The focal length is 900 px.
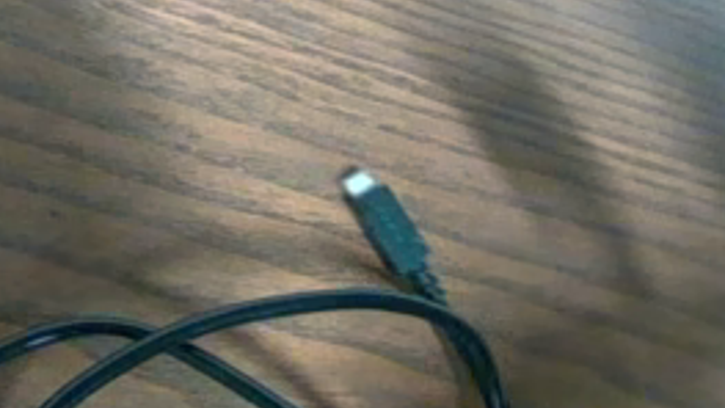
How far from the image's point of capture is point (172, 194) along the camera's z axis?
0.202 m

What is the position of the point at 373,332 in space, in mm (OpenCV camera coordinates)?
(2, 31, 224)

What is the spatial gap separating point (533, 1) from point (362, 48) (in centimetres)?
7.5

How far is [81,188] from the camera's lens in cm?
19.0

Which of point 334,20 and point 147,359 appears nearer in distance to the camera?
point 147,359

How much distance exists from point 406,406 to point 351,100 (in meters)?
0.080

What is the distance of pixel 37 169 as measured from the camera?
0.608ft

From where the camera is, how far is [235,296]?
0.671 feet

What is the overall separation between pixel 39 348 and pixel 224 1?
0.334 feet

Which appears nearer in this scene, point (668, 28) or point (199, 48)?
point (199, 48)

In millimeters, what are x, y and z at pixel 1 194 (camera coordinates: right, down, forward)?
(-76, -2, 179)

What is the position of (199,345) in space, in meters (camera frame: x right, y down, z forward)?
(-0.036, 0.031, 0.195)

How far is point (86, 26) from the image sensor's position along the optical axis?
20.2cm

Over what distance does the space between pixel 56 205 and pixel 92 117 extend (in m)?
0.023

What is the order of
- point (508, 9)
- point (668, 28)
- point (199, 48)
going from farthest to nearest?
point (668, 28)
point (508, 9)
point (199, 48)

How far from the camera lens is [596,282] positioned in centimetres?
27.5

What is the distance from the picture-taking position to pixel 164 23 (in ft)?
0.705

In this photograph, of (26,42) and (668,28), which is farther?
(668,28)

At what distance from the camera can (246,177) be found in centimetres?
21.6

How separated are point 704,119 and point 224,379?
210mm

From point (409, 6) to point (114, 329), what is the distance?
0.437 ft

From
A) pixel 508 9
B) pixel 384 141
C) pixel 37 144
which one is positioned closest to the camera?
pixel 37 144

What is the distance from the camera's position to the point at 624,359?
0.889ft
